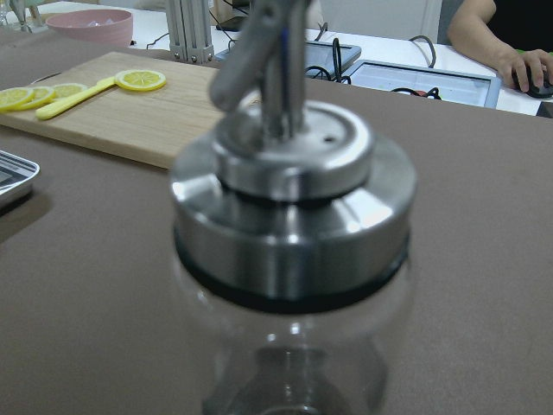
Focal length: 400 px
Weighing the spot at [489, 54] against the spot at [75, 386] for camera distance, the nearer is the spot at [75, 386].
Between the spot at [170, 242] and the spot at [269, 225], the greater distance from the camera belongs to the spot at [170, 242].
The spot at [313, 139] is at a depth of 0.195 metres.
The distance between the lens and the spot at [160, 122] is 0.438 metres.
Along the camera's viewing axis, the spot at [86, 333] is 0.242 metres out.
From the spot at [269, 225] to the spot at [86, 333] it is 0.147 metres.
